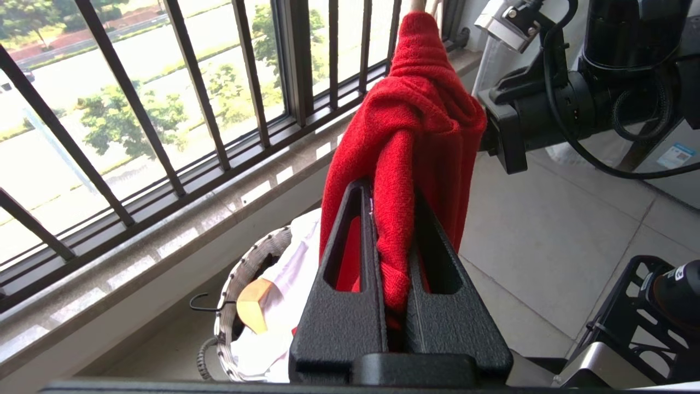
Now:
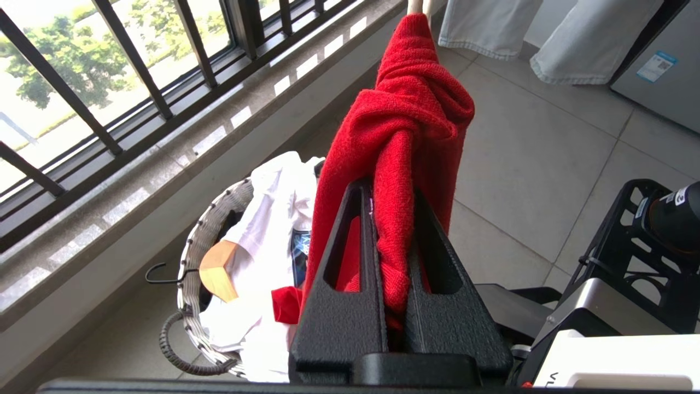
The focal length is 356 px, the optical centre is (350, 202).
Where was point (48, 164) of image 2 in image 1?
[127, 198]
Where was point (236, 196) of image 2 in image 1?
[275, 241]
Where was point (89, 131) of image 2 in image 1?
[164, 174]
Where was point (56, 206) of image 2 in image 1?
[124, 234]
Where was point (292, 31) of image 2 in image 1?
[337, 106]
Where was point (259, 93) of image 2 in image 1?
[303, 155]
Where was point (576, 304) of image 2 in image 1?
[581, 365]
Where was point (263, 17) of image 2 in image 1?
[315, 93]
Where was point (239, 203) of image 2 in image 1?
[277, 248]
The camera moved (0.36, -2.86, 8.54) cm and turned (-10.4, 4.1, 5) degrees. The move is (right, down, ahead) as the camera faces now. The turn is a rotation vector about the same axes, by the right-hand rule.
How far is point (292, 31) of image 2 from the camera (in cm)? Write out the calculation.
Same point in image 1: (337, 106)
Lens distortion: small
Corrected for the turn = (337, 106) rotated by (10.4, -4.1, -5) degrees = (298, 34)
Parallax in x = 298 − 292 = 6 px, too small to triangulate
Estimated depth ≈ 94.3 cm
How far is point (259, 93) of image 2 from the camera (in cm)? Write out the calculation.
Same point in image 1: (303, 155)
Lens distortion: small
Corrected for the turn = (303, 155) rotated by (10.4, -4.1, -5) degrees = (267, 92)
Parallax in x = 267 − 259 = 8 px, too small to triangulate
Estimated depth ≈ 91.1 cm
